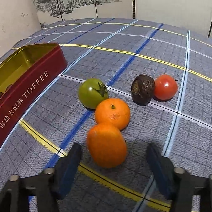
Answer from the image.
1. I'd like the distance from the camera to the point at <74, 103>.
Around 17.5 centimetres.
2. Which is the closer of the two, the glossy red tomato at <166, 87> or the tablecloth at <156, 49>?
The closer one is the glossy red tomato.
3. How far back from the lens is the green tomato at <91, 93>?
The camera is 14.4 centimetres from the green tomato at <91, 93>.
4. Judging from the image, how far is the green tomato at <91, 93> from the point at <135, 116>?
roughly 5.8 centimetres
5. between the brown-black fruit at <142, 90> and the point at <84, 17> which is further from camera
The point at <84, 17> is more distant.
6. The tablecloth at <156, 49> to the point at <74, 103>, how far?
Just about 20.9 centimetres.
